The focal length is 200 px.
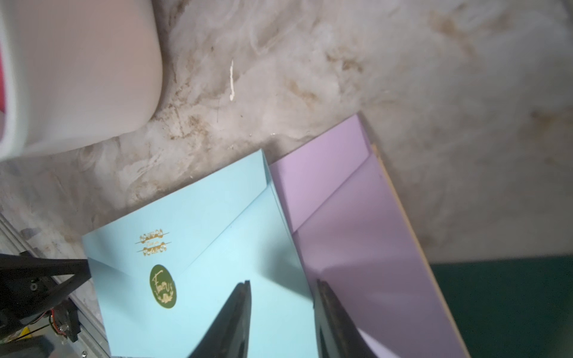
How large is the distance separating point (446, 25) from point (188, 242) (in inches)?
6.06

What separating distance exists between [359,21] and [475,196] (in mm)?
72

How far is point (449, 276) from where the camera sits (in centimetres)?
7.7

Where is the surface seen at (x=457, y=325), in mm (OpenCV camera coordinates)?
(69, 54, 79)

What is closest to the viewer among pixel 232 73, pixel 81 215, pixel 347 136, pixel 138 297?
pixel 347 136

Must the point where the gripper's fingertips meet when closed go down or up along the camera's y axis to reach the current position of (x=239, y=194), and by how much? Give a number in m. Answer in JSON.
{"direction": "up", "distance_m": 0.042}

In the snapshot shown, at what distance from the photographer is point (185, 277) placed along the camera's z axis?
133 millimetres

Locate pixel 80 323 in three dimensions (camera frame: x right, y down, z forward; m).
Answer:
(-0.319, 0.215, 0.317)

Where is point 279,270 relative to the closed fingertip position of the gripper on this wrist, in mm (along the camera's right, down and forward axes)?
(-2, -7, 6)

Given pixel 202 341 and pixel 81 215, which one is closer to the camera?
pixel 202 341

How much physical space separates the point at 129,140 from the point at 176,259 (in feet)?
0.316

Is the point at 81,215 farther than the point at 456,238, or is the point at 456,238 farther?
the point at 81,215

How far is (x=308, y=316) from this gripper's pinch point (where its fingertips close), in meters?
0.019

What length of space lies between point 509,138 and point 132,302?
24.6 centimetres

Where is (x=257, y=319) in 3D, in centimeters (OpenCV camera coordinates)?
(-1.4, 7.4, 11.2)

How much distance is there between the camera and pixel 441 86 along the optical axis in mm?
68

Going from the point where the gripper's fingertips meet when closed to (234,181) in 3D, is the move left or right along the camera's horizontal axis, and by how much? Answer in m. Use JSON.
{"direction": "left", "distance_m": 0.026}

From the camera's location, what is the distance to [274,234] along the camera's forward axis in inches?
3.95

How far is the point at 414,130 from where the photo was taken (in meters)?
0.074

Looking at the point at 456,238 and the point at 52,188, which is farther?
the point at 52,188

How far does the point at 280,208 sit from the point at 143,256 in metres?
0.122

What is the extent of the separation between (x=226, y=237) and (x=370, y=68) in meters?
0.103

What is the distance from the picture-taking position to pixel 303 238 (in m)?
0.095

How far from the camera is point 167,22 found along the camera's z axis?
0.118m

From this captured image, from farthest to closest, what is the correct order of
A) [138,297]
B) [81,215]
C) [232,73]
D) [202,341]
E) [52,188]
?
[52,188] > [81,215] > [138,297] > [232,73] > [202,341]

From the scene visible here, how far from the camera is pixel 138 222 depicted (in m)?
0.148

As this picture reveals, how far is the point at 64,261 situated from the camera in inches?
7.38
